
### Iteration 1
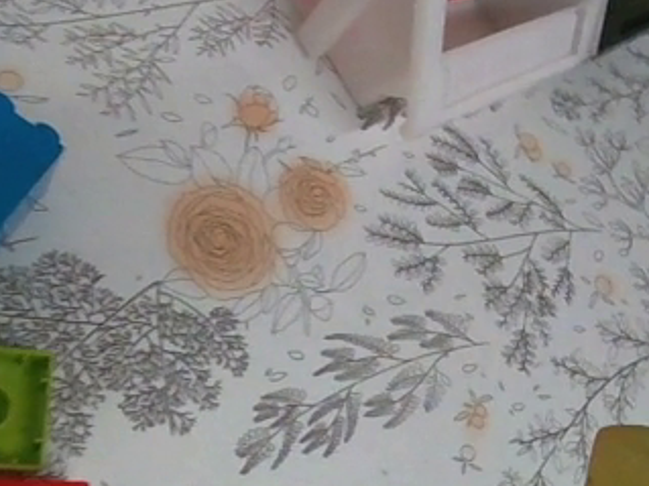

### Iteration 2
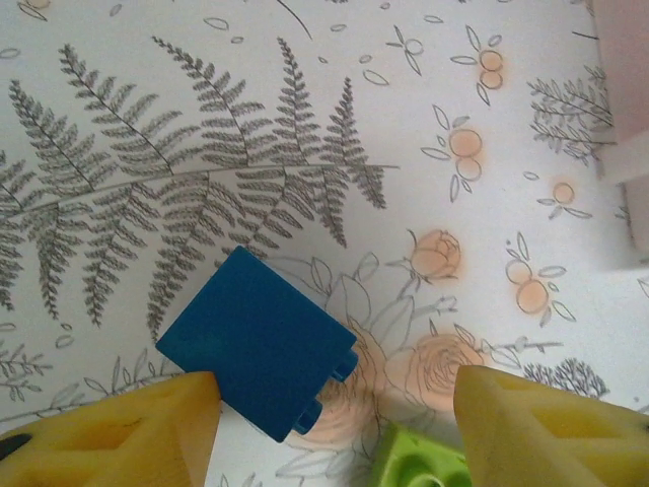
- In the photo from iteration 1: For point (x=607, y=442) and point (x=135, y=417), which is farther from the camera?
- Point (x=135, y=417)
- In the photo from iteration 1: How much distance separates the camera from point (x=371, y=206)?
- Approximately 30.7 cm
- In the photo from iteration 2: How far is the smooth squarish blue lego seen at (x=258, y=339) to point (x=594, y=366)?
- Approximately 12.5 cm
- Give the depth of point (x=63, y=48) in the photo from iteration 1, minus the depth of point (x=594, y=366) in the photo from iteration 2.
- 12.6 cm
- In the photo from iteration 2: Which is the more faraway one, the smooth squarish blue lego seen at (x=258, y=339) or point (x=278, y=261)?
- Point (x=278, y=261)
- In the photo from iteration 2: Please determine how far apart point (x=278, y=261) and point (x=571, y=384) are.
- Approximately 11.3 cm
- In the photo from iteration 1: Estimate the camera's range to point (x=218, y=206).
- Approximately 27.4 cm
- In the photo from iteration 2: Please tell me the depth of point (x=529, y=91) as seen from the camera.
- Approximately 15.4 cm
